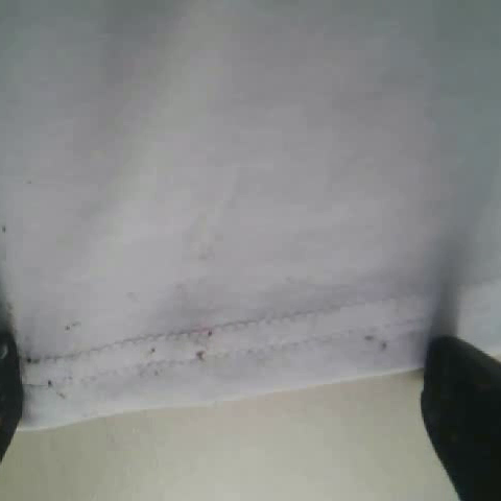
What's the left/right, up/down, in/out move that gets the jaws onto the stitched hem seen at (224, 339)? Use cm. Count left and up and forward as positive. -0.1, 0.3, 0.8
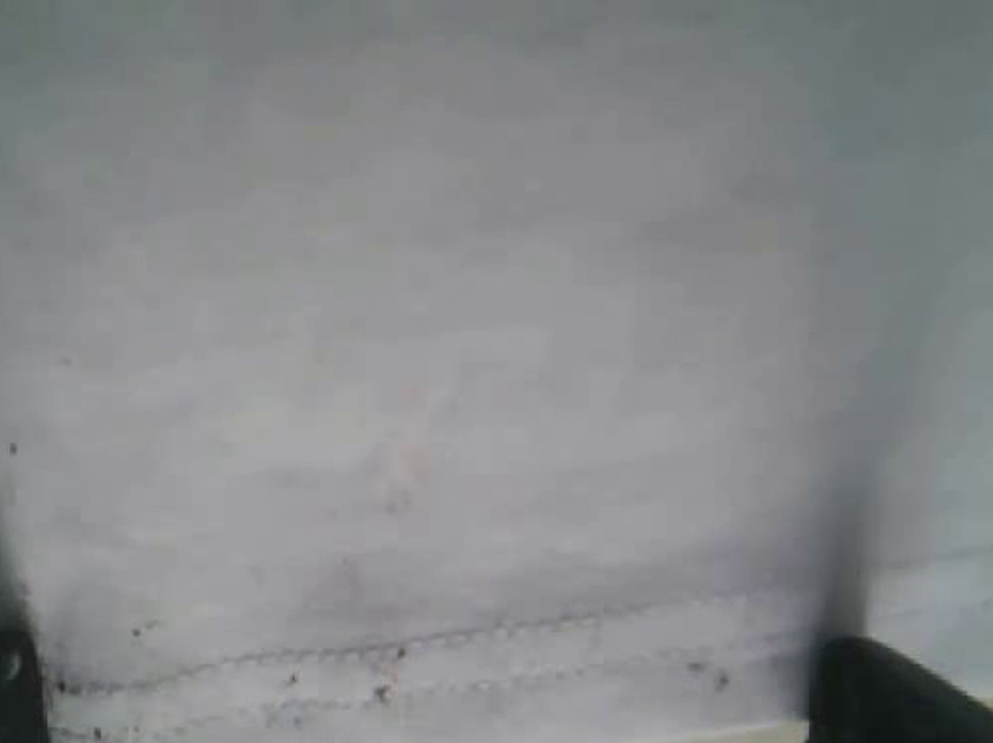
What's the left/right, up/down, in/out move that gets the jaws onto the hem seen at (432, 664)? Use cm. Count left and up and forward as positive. -0.1, 0.4, 0.1
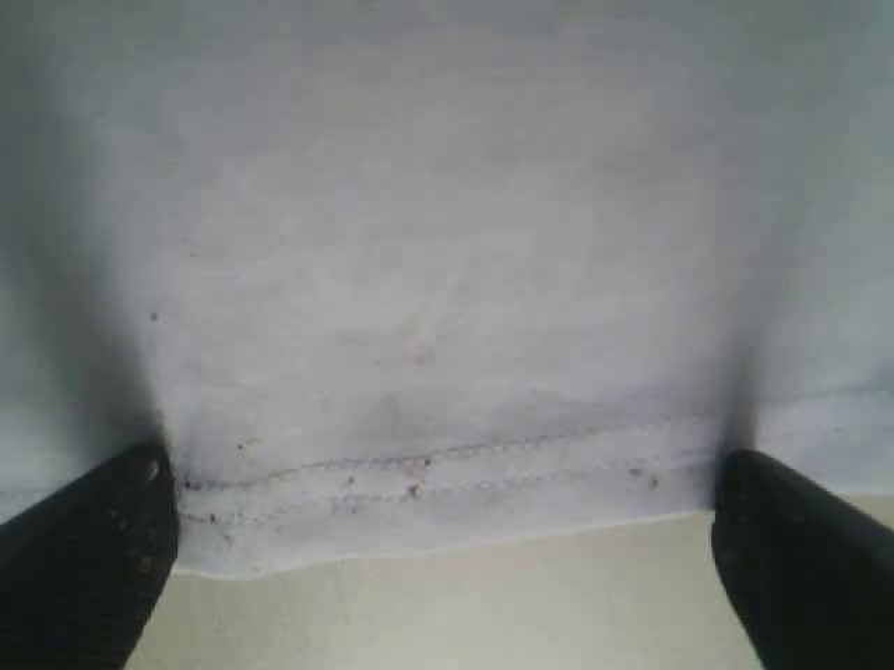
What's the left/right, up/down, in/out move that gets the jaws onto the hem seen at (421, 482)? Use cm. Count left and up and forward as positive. 0.4, 0.1, 0.1
